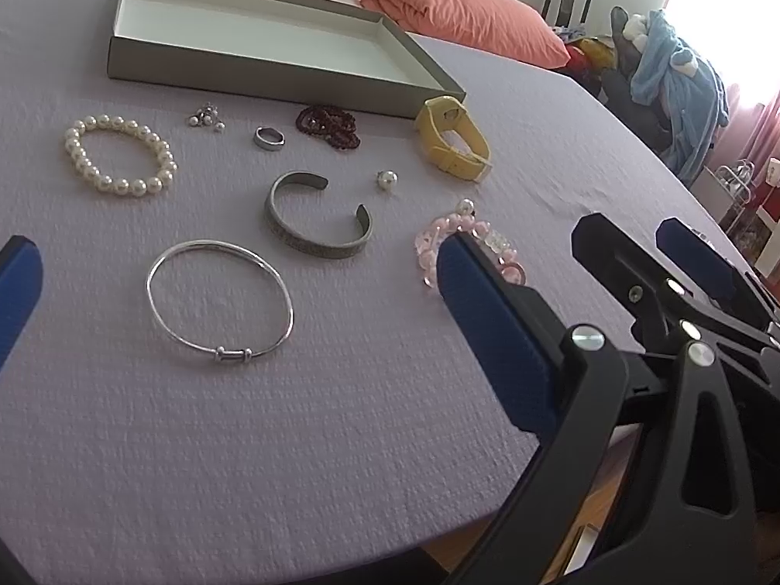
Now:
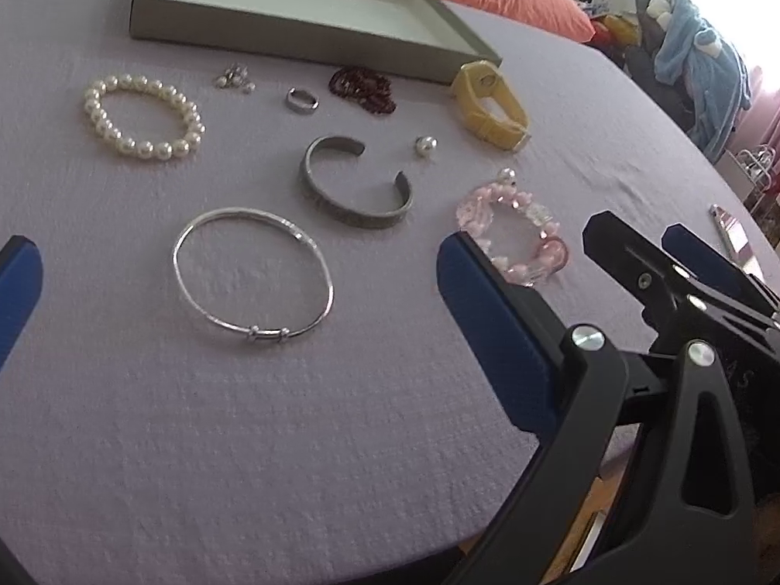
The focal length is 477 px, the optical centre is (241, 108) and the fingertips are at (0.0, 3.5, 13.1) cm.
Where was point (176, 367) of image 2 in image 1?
[150, 384]
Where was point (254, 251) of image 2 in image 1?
[221, 281]
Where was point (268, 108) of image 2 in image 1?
[237, 146]
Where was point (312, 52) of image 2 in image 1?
[281, 90]
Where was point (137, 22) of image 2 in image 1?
[114, 63]
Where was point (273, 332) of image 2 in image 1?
[237, 353]
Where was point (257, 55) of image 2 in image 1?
[228, 94]
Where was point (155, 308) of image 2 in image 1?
[130, 332]
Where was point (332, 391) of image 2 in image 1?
[292, 407]
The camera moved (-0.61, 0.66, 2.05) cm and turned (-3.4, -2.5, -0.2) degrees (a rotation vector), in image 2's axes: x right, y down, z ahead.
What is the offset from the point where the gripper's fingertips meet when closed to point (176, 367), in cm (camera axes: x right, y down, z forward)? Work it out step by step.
Match in image 1: (150, 384)
Lens distortion: too large to triangulate
Estimated depth ~ 15.4 cm
Right of the camera ~ -2.4 cm
Down from the camera ~ 9.4 cm
Offset = (right, down, depth) - fingertips = (-2.4, 9.4, 15.4) - (0.0, 3.5, 13.1) = (-2.4, 5.9, 2.3) cm
If I closed now, would that point be between the fingertips? no
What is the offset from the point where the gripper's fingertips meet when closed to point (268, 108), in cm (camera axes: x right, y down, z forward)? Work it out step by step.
Match in image 1: (237, 146)
Lens distortion: too large to triangulate
Estimated depth ~ 30.4 cm
Right of the camera = (x - centre x) * depth / focal length = (268 - 241) * 30.4 / 477 = 1.7 cm
Down from the camera = (y - centre y) * depth / focal length = (108 - 108) * 30.4 / 477 = 0.0 cm
Offset = (right, down, depth) - fingertips = (1.7, 0.0, 30.4) - (0.0, 3.5, 13.1) = (1.7, -3.5, 17.3) cm
If I closed now, would that point be between the fingertips? no
